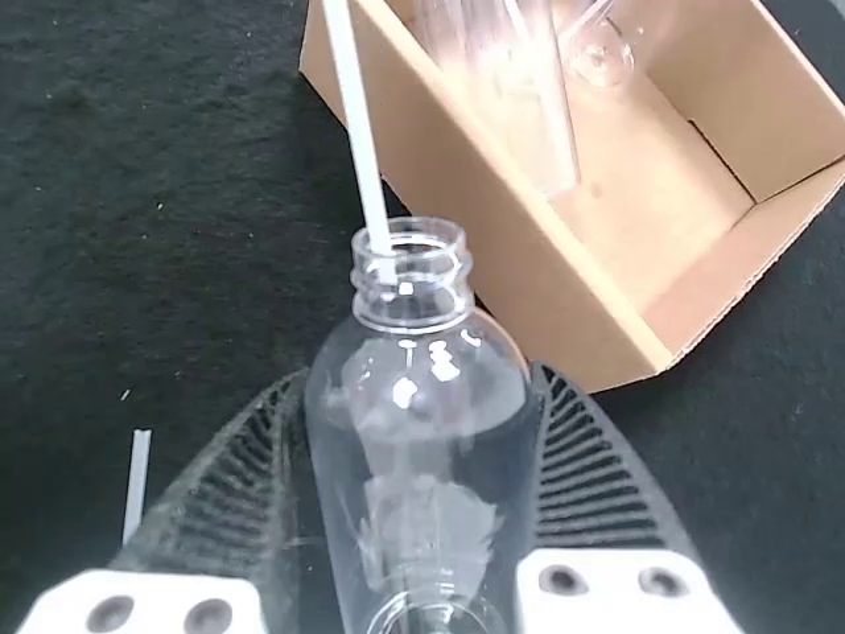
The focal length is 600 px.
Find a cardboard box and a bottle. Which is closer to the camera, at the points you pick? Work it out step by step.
Cardboard box: pixel (710, 161), depth ≈ 26.6 cm
Bottle: pixel (420, 403), depth ≈ 10.4 cm
Comparison: 10.4 < 26.6
Closer to the camera: bottle
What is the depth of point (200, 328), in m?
0.180
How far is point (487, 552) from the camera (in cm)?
11.3
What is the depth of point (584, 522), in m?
0.089
